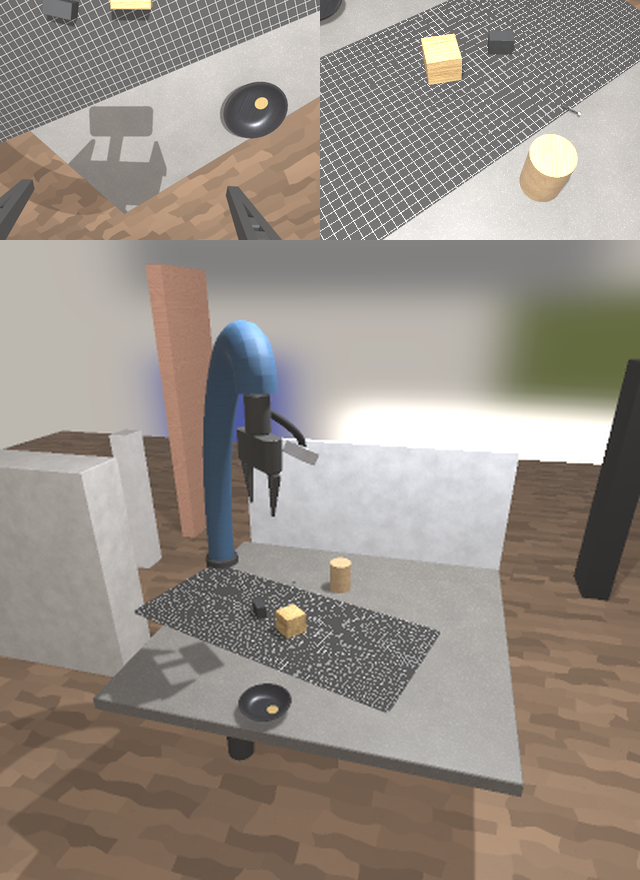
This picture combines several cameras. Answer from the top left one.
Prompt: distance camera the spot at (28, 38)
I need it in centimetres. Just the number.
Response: 38.7

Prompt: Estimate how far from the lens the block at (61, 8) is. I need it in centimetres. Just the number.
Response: 34.0

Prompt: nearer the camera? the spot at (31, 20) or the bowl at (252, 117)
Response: spot at (31, 20)

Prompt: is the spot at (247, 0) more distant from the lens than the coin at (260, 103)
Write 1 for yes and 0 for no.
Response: 0

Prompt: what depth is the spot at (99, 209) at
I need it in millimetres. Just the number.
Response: 1540

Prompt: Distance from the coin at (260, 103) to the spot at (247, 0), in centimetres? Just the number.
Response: 15.1

